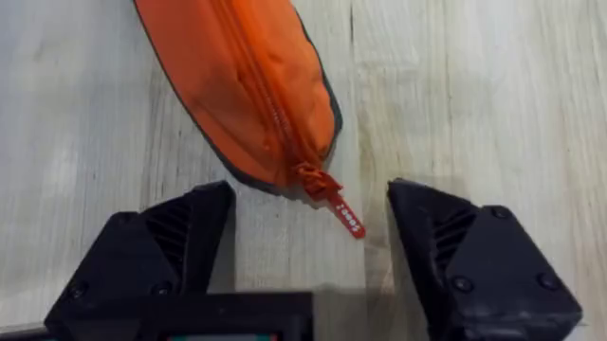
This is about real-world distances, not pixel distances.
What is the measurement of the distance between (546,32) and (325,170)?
190mm

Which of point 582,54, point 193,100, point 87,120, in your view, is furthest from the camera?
point 582,54

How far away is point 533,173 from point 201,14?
22.2 centimetres

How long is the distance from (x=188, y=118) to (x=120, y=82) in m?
0.052

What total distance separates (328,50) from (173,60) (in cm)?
10.1

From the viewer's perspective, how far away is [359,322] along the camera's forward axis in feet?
0.662

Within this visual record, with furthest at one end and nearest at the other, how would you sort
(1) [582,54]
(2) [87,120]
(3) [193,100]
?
(1) [582,54], (2) [87,120], (3) [193,100]

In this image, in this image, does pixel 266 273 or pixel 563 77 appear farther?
pixel 563 77

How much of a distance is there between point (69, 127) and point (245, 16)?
0.153 meters

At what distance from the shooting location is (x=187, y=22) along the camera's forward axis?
18.5cm

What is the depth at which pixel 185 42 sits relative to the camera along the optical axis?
0.622 ft

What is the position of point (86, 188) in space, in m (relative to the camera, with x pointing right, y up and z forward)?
(-0.136, -0.014, 0.213)

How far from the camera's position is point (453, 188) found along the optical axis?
221 millimetres

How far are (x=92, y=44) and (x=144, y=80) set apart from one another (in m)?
0.046

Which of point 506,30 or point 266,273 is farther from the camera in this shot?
point 506,30

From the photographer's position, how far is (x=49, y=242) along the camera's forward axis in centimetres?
20.6

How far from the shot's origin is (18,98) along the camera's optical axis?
0.224m

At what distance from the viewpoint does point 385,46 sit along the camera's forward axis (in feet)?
0.790

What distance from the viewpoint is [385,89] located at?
9.21 inches

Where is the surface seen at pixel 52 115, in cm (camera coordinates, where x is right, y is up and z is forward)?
(-16.4, 3.3, 22.3)

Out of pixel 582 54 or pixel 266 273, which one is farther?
pixel 582 54

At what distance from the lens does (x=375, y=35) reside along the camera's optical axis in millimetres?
242

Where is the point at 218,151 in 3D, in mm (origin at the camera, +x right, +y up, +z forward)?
(-56, 9, 217)
